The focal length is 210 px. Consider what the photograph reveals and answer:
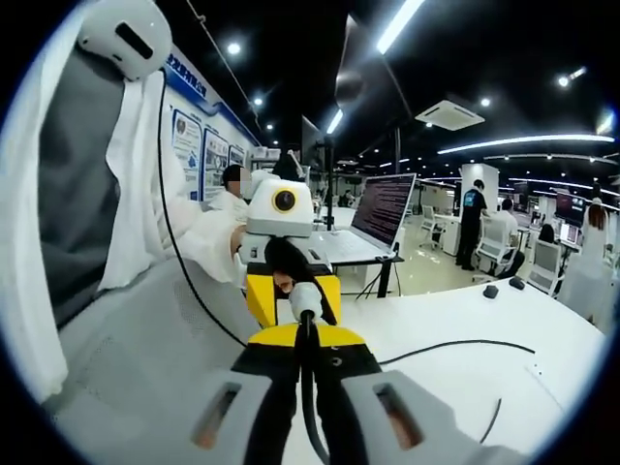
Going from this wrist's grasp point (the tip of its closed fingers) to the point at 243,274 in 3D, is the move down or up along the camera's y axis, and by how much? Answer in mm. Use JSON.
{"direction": "up", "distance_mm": 25}

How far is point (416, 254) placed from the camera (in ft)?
11.899

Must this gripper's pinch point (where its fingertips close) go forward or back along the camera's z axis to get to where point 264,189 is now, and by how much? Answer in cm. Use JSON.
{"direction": "forward", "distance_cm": 8.7}

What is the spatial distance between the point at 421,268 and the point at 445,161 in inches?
158.90

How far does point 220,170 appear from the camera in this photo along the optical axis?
2869 mm

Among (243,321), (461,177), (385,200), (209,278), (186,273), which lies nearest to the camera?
(186,273)

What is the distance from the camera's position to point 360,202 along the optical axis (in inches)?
32.72

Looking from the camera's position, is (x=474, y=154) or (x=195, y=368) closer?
(x=195, y=368)

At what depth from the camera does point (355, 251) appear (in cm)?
59.7

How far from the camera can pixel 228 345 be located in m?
0.278

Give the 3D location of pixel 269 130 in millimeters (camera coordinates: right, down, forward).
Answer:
(-1023, -2633, 4653)

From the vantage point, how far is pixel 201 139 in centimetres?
223.9

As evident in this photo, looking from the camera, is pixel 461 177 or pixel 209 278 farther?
pixel 461 177

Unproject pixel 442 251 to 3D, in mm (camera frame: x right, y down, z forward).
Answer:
(2844, 374, 3740)

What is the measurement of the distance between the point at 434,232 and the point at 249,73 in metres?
4.717

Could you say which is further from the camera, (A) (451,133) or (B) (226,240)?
(A) (451,133)

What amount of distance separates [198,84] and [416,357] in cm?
324.8

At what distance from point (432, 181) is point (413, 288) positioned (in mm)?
4292

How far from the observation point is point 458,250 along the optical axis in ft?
9.429

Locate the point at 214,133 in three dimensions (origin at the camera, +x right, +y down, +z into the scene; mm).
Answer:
(-1426, -1506, 2550)

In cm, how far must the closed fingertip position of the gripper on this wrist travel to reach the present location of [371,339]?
36.5

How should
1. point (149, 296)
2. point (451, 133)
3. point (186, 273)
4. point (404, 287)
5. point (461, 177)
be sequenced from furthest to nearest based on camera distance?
point (461, 177)
point (451, 133)
point (404, 287)
point (186, 273)
point (149, 296)

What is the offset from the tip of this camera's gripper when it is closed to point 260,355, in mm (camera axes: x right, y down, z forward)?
(-25, -11, -52)

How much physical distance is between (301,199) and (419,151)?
6.050m

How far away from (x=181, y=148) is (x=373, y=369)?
2508 millimetres

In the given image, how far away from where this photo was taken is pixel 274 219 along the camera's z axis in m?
0.220

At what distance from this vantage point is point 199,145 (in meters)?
2.179
